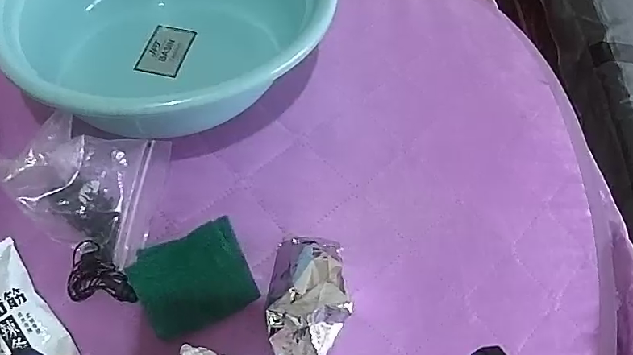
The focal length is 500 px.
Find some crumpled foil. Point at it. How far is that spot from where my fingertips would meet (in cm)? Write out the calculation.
Where the fingertips would meet: at (266, 343), depth ~ 12.9 cm
Crumpled foil: at (308, 307), depth ~ 27.8 cm
Ahead = object depth - fingertip depth = 27.8 - 12.9 = 14.9 cm
Right of the fingertips ~ 2.5 cm
Down from the fingertips ~ 2.0 cm
Distance = sqrt(ahead**2 + right**2 + down**2) = sqrt(14.9**2 + 2.5**2 + 2.0**2) = 15.2 cm
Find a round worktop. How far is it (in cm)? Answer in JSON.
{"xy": [433, 214], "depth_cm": 36.0}
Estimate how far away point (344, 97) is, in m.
0.41
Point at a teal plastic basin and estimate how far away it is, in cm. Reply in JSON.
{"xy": [163, 25], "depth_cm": 43.7}
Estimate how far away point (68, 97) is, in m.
0.28
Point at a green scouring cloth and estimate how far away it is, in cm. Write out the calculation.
Position in the image: (195, 278)
Edge pixels: (140, 303), (244, 258)
Span in pixels = sqrt((244 - 140)**2 + (303 - 258)**2) = 113 px
Physical span ~ 7.5 cm
Depth = focal length * physical span / span in pixels = 500 * 7.5 / 113 = 33.2 cm
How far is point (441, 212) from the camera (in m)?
0.36
